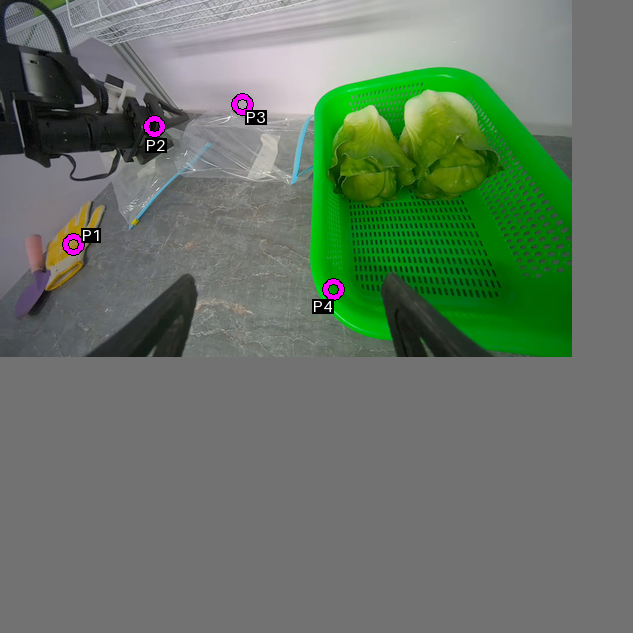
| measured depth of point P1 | 48.2 cm |
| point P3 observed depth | 62.4 cm |
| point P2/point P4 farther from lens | point P2 |
